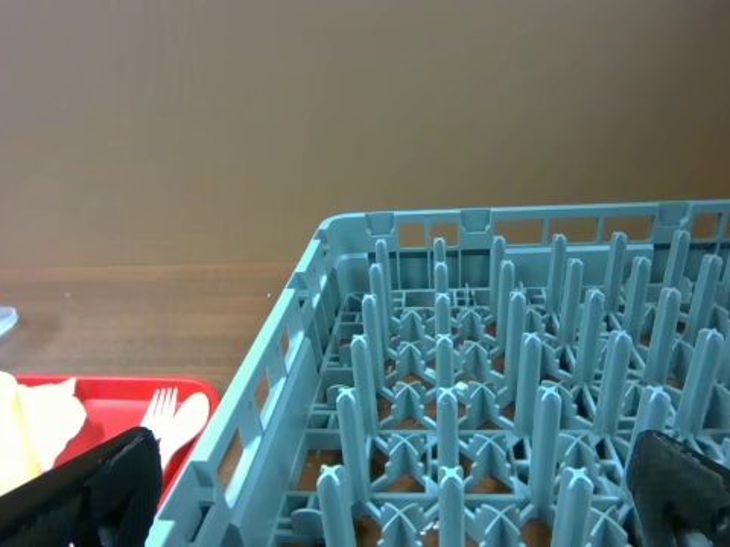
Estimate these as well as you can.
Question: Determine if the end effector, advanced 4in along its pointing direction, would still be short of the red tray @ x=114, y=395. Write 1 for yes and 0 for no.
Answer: 1

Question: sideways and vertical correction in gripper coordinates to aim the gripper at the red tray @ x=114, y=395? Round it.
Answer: The gripper should go 9in left and 7in down.

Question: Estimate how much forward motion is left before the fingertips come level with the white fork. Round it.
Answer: 9in in the pointing direction.

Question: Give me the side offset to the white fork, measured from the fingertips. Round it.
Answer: Looks like 7in left.

